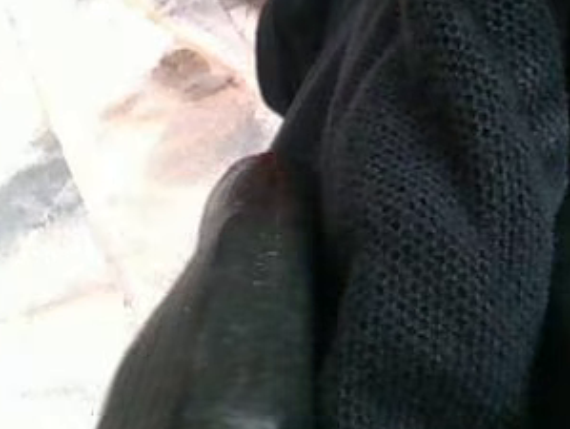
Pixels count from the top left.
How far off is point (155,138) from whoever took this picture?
about 103.7 centimetres

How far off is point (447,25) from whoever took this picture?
about 6.0 centimetres

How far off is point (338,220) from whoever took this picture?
about 6.6 centimetres

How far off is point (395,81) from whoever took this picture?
about 6.3 centimetres

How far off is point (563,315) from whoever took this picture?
about 6.3 centimetres

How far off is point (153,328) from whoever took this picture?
about 7.0 centimetres

